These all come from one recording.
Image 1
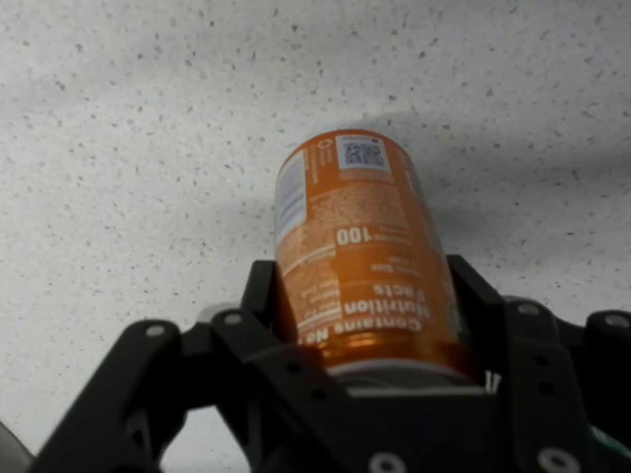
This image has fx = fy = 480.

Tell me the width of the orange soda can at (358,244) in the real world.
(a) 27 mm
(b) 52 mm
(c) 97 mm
b
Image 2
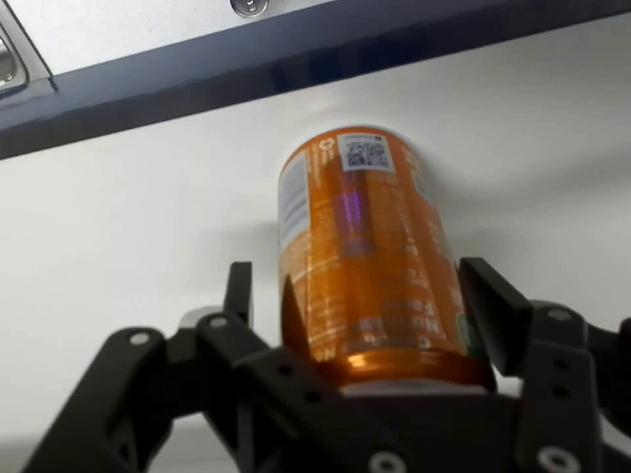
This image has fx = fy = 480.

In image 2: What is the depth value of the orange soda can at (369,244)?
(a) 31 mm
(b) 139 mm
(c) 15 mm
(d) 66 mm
b
